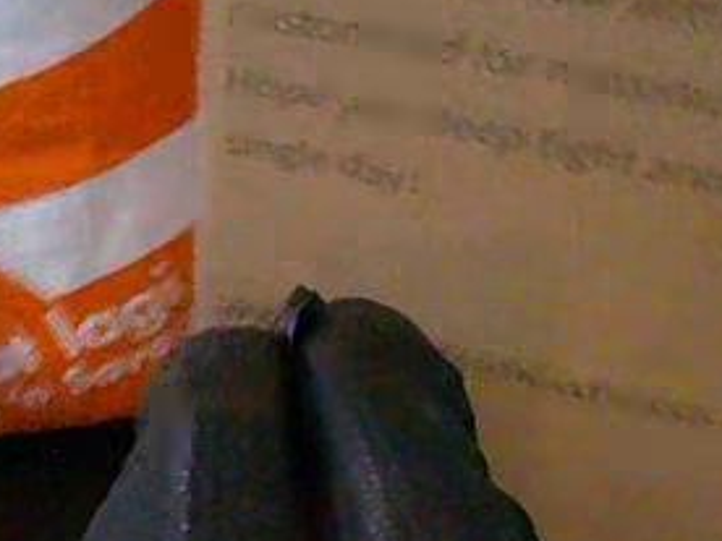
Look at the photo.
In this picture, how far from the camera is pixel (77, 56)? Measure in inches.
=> 9.2 inches.
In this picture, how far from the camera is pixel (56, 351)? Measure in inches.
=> 11.8 inches.
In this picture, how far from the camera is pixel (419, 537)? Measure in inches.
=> 2.6 inches.
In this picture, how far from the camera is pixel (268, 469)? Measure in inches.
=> 2.7 inches.
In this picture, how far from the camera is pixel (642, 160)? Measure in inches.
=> 7.5 inches.
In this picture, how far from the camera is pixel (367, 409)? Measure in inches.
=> 3.0 inches.
